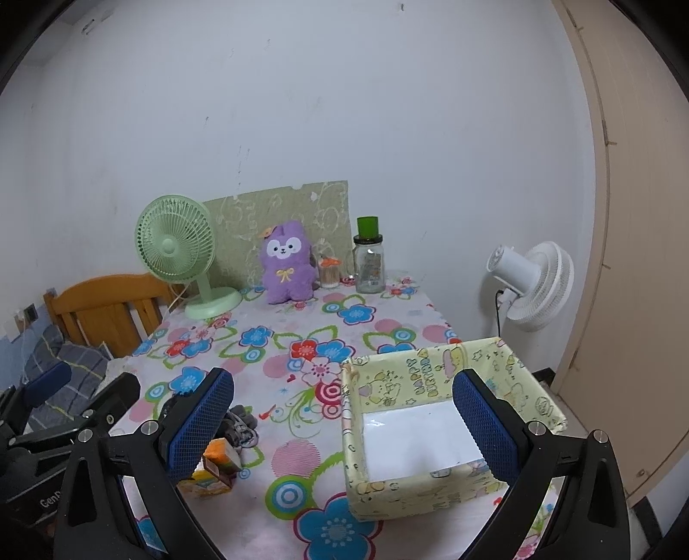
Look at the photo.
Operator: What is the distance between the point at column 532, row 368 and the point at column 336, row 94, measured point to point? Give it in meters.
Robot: 1.411
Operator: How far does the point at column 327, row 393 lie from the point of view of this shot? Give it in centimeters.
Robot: 36.6
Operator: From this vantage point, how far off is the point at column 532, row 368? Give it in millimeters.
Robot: 1042
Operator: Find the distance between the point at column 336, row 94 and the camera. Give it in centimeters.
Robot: 58.0
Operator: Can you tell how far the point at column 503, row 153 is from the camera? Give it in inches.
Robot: 25.8
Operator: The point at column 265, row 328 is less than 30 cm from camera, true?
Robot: No.
